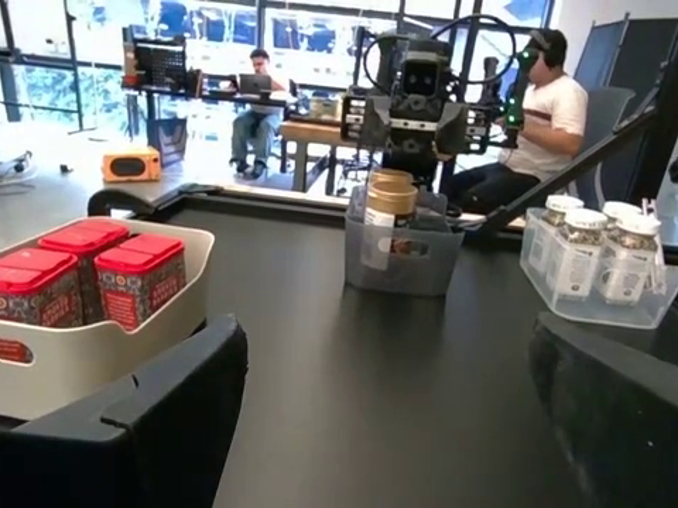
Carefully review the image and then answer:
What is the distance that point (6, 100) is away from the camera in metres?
3.723

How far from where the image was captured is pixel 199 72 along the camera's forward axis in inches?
123.06

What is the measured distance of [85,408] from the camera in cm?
6.3

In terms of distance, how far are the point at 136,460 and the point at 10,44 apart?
4.492 m

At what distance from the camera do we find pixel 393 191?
22.04 inches

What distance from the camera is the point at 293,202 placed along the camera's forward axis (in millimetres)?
816

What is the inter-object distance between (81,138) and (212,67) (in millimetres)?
1351

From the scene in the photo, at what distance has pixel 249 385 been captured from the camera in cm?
35.7

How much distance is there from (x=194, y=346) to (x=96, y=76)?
14.088 ft

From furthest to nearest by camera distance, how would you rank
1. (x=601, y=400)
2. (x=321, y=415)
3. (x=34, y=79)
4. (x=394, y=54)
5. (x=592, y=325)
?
(x=34, y=79)
(x=394, y=54)
(x=592, y=325)
(x=321, y=415)
(x=601, y=400)

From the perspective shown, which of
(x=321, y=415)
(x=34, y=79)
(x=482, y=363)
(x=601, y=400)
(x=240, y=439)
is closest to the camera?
(x=601, y=400)

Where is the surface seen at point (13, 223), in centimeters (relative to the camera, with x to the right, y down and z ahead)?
(-199.7, -18.6, 280.7)

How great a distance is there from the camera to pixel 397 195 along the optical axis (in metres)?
0.556

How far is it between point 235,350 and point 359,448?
0.244 m

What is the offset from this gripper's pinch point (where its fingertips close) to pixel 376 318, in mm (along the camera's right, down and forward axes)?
(27, 46, 366)

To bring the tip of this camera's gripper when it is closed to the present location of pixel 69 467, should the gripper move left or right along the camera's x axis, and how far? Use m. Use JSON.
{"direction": "left", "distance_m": 0.039}

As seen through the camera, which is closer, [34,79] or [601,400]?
[601,400]

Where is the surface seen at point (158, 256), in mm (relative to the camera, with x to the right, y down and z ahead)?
(-146, 2, 372)

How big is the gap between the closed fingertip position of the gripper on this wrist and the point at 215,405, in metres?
0.043

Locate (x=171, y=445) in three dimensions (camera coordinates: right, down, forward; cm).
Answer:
(-2.5, 2.9, 6.9)

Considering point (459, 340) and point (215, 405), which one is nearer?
point (215, 405)

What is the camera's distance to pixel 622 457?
7.4 centimetres

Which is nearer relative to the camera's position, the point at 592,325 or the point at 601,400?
the point at 601,400

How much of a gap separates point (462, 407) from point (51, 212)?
337.2cm

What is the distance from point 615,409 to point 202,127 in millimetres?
3851

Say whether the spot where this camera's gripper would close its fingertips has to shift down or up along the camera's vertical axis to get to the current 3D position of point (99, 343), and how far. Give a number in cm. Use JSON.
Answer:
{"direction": "down", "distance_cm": 3.5}

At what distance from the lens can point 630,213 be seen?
21.70 inches
